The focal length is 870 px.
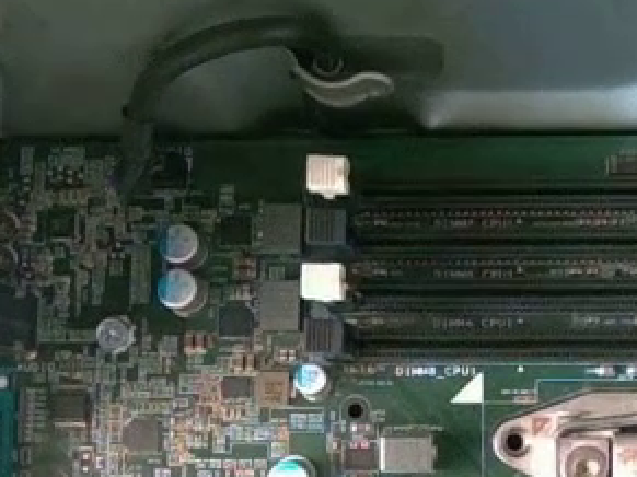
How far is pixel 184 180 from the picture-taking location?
18.8 cm

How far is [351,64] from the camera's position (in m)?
0.16

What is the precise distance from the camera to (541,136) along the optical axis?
178 mm

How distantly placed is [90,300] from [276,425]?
0.05 metres

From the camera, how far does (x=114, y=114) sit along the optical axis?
0.601 feet

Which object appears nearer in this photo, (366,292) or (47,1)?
(47,1)

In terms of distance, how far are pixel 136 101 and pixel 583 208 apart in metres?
0.09

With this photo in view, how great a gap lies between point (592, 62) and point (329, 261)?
0.06 meters

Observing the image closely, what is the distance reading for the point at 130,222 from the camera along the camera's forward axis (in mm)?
189

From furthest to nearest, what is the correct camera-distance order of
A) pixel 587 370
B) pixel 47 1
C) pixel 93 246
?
pixel 93 246 > pixel 587 370 > pixel 47 1

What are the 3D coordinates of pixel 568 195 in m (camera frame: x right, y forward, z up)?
(0.051, 0.174, 0.009)

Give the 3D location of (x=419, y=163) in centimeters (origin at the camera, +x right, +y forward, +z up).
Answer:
(2.1, 18.1, 1.5)

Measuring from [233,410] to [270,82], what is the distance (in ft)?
0.21

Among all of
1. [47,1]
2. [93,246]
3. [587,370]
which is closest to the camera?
[47,1]

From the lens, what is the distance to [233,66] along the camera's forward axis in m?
0.16

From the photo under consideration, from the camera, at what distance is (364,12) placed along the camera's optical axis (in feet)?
0.48

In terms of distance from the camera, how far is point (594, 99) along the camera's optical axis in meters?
0.17

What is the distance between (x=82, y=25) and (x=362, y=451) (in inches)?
3.57

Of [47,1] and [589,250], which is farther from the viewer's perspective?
[589,250]

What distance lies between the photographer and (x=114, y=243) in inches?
7.41

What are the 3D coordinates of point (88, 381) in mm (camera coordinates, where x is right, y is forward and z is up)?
(-47, 183, -30)
